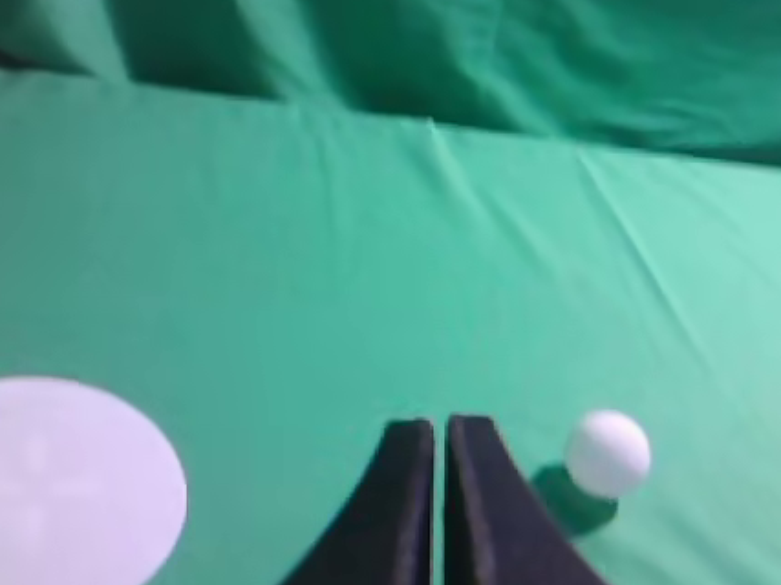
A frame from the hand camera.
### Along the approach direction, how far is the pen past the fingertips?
The camera can't see the pen from here.

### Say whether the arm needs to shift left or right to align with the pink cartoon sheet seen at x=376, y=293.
I don't see any pink cartoon sheet in this image.

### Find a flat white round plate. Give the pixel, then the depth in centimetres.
x=21, y=501, 35.0 cm

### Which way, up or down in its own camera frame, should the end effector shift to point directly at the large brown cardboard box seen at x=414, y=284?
I can't answer that: there isn't a large brown cardboard box in the photo.

